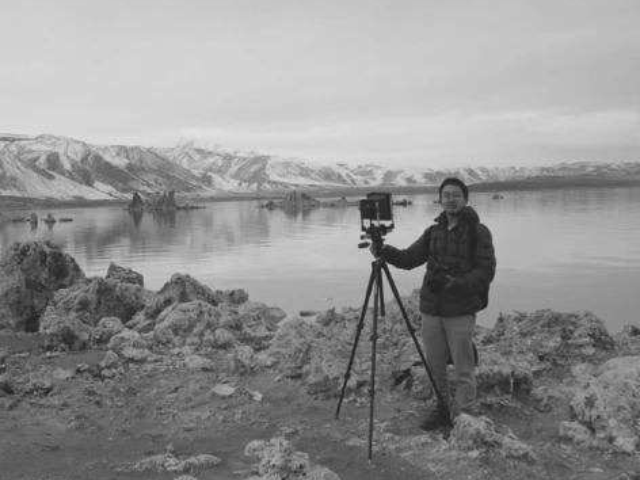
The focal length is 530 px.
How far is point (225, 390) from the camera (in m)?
6.910
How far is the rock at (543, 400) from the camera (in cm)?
583.6
